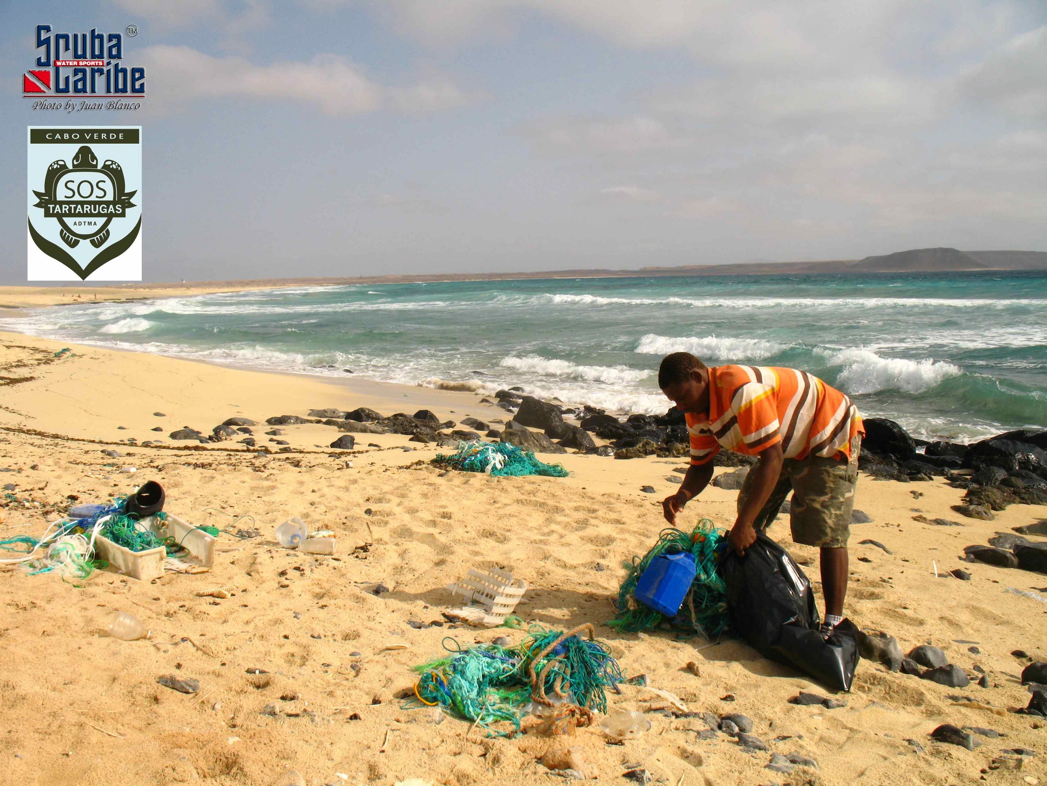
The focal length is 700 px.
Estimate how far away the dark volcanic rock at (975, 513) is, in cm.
612.5
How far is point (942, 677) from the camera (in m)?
3.225
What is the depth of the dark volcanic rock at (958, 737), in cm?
271.9
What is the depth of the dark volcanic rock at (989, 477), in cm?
727.3
